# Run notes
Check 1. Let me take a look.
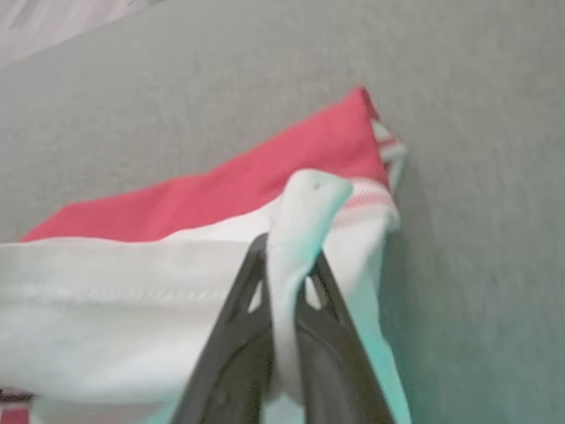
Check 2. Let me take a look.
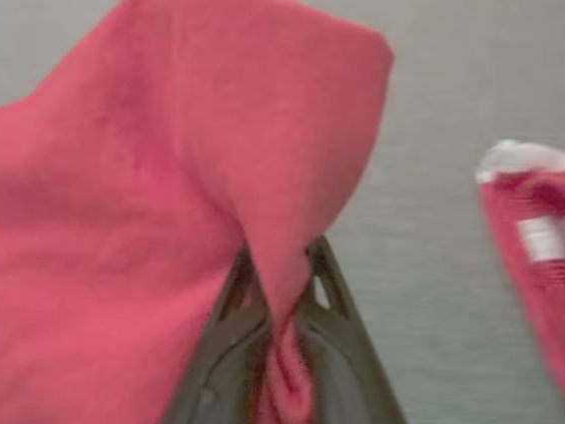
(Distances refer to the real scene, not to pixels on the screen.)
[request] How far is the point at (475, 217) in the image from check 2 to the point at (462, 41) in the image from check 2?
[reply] 13.6 cm
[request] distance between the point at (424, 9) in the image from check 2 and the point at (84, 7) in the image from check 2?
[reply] 22.1 cm
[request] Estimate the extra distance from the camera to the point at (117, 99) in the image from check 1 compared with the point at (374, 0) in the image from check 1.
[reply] 4.8 cm
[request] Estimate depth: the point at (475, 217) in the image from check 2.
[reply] 22.7 cm
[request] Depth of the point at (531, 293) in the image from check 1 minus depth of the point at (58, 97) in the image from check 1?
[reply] -20.2 cm
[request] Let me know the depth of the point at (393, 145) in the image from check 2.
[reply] 24.9 cm
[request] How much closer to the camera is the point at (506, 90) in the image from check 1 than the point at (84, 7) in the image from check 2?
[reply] 11.7 cm
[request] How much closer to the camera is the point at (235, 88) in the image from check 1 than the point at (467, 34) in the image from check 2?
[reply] 4.6 cm
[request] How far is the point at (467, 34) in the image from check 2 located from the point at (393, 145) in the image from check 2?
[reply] 11.7 cm
